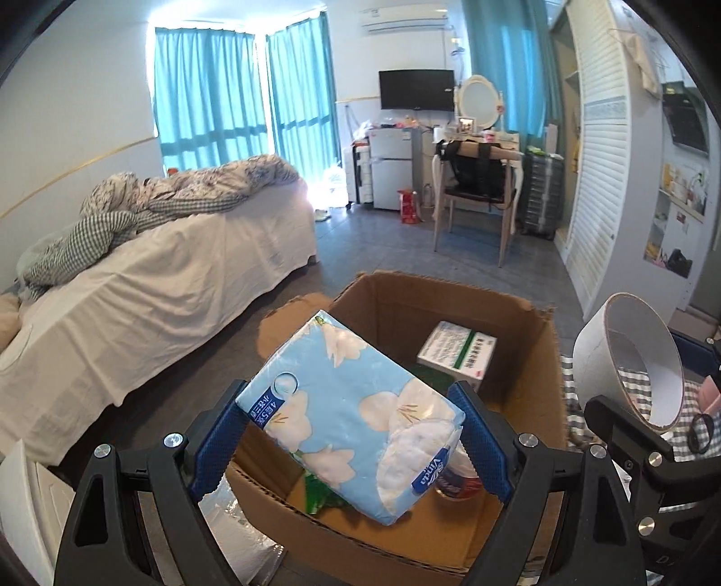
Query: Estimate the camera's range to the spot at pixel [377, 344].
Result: 40 centimeters
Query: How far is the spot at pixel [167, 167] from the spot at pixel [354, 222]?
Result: 185 centimeters
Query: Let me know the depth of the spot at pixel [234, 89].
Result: 215 centimeters
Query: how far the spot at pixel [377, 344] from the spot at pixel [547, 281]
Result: 152 centimeters
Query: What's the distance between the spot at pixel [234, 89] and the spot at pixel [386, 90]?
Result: 168 centimeters
